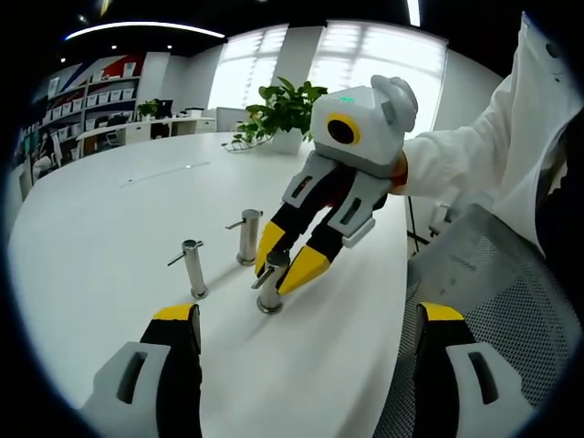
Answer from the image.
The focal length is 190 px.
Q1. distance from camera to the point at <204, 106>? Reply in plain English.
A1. The point at <204, 106> has a depth from the camera of 3.31 meters.

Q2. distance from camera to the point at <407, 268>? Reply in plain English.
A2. The point at <407, 268> has a depth from the camera of 0.30 meters.

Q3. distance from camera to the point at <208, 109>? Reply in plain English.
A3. The point at <208, 109> has a depth from the camera of 3.22 meters.

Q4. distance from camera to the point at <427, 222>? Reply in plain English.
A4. The point at <427, 222> has a depth from the camera of 2.11 meters.

